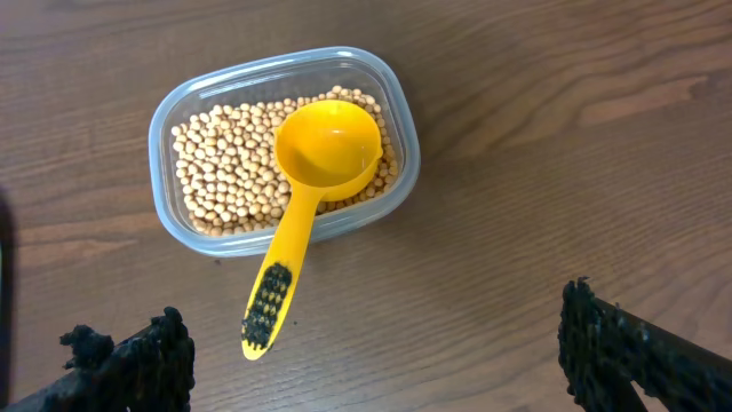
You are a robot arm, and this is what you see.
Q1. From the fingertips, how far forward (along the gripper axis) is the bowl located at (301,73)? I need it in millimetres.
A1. 188 mm from the fingertips.

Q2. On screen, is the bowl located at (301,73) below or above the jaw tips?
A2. The bowl located at (301,73) appears above the jaw tips in the picture.

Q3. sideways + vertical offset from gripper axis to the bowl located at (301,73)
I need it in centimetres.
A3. It's 4.2 cm to the left and 4.8 cm up.

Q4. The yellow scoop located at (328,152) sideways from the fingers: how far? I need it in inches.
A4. It's 0.9 in to the left.

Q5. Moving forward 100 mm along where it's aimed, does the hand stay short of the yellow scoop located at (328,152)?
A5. Yes

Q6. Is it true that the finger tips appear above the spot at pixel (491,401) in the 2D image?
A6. Yes.

